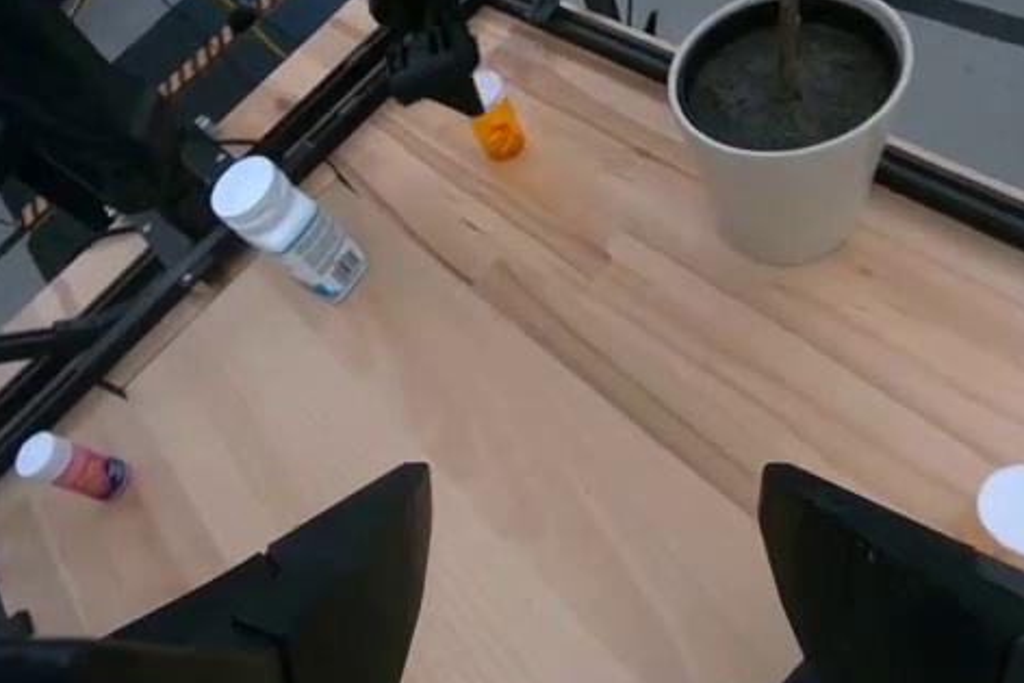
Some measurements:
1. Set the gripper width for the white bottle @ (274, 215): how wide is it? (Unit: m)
0.036 m.
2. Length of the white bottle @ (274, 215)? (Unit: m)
0.091 m.
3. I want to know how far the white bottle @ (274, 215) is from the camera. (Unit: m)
0.366 m.
